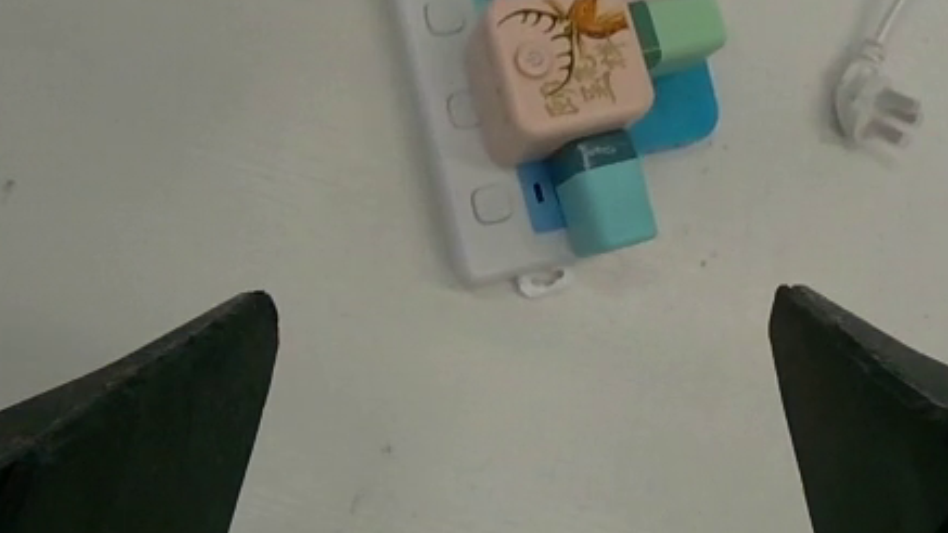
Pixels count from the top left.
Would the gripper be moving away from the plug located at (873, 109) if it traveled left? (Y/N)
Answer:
Y
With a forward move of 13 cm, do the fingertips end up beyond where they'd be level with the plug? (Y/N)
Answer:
N
